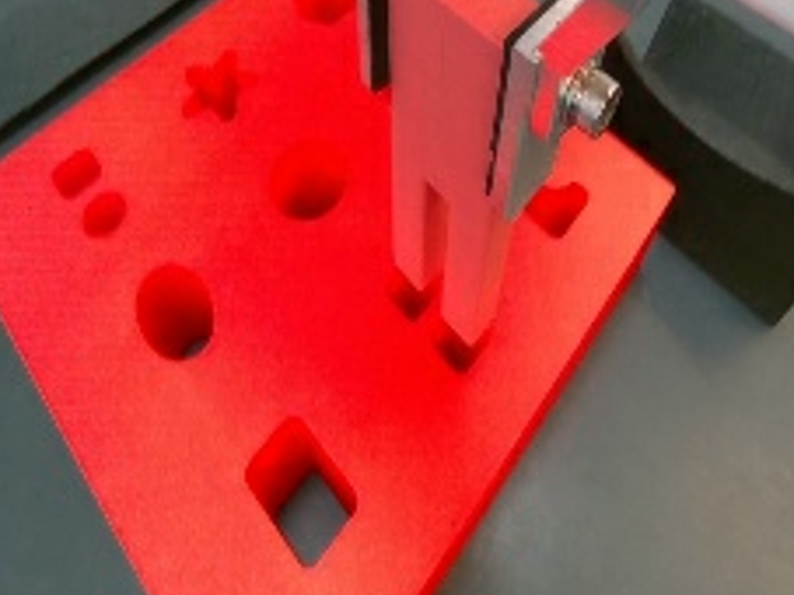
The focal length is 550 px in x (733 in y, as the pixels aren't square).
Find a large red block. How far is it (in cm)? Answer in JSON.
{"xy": [201, 302], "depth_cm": 23.4}
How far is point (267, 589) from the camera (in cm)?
17.0
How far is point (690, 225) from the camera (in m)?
0.275
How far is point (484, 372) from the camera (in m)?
0.204
